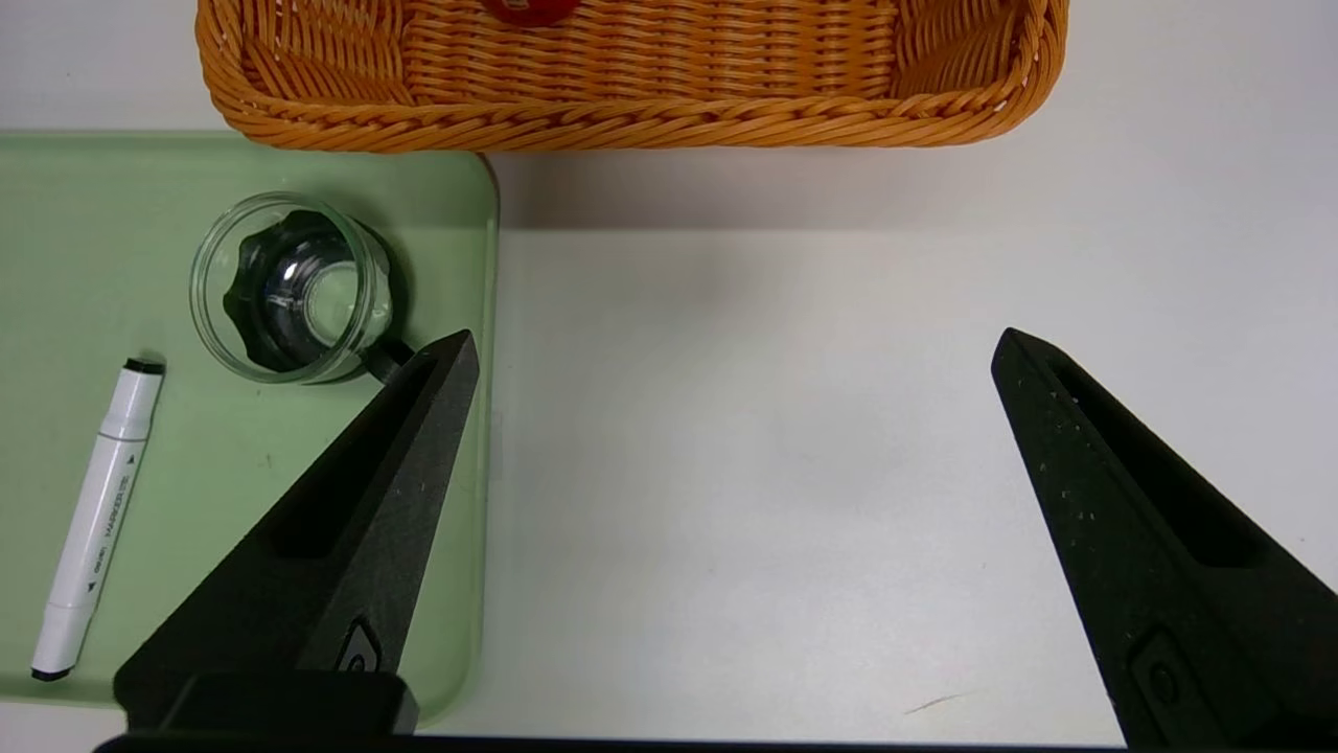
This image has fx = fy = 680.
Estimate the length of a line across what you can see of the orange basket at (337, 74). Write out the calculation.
Real span ~ 28.9 cm
Edge pixels: (204, 76), (1057, 76)
Span in the image = 1057 - 204 = 853 px
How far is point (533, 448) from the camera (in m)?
0.313
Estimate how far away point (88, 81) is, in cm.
34.1
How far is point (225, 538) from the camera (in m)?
0.317
